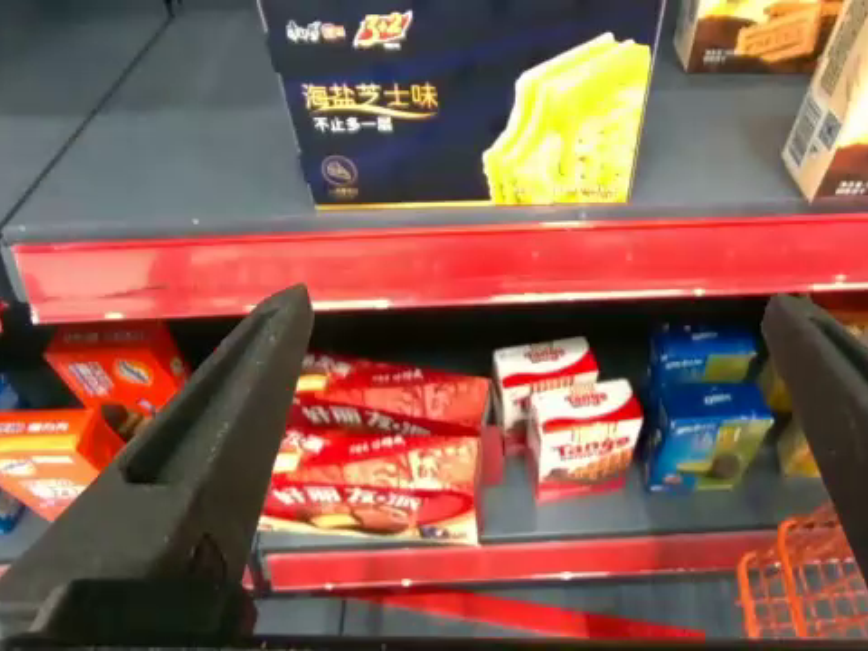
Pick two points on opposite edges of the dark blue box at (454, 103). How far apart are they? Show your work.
True size ≈ 16.5 cm
Edges: (288, 103), (644, 103)
Size in the image = 644 − 288 = 356 px
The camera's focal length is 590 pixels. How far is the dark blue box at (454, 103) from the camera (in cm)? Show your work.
Distance = focal length × true size ÷ size in the image = 590 × 16.5 ÷ 356 = 27.3 cm
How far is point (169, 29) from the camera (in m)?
0.47
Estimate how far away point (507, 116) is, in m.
0.28
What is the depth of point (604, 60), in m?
0.26
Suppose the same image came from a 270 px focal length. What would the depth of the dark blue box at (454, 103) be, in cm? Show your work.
Distance = focal length × true size ÷ size in the image = 270 × 16.5 ÷ 356 = 12.5 cm
